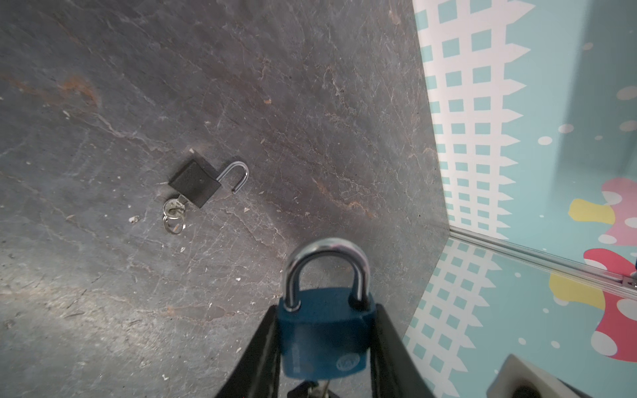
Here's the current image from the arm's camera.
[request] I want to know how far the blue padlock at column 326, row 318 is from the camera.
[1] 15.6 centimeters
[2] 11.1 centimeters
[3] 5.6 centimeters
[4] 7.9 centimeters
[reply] 4
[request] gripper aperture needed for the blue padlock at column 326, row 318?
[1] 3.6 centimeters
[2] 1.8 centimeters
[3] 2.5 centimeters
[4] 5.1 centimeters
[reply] 1
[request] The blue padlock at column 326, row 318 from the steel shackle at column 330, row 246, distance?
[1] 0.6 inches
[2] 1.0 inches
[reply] 2
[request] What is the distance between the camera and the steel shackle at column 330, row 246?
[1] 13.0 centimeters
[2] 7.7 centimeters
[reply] 2
